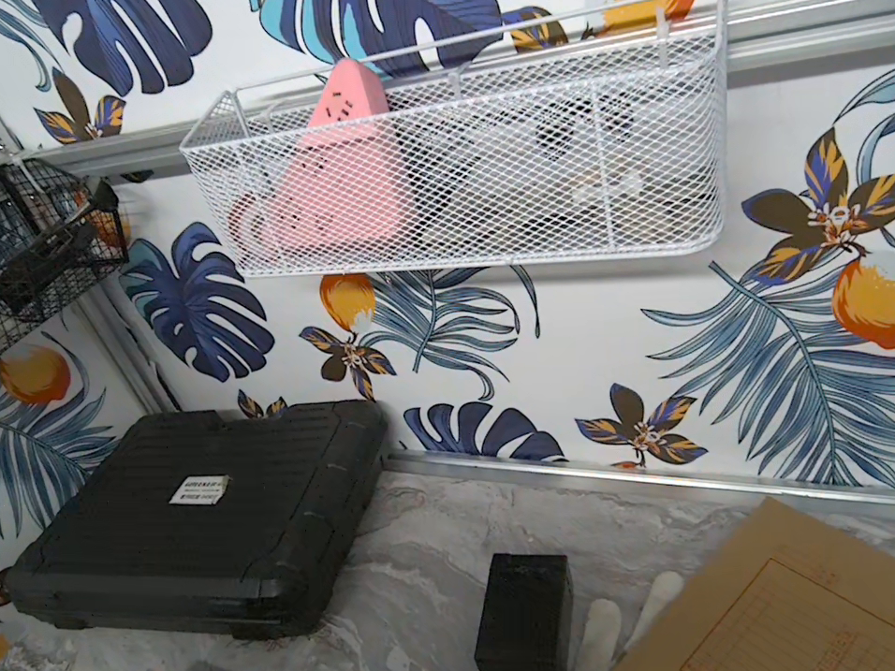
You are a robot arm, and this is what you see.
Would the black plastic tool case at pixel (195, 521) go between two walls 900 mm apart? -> Yes.
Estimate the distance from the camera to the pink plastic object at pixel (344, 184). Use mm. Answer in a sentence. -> Relative to the camera, the pink plastic object at pixel (344, 184) sits at a depth of 448 mm.
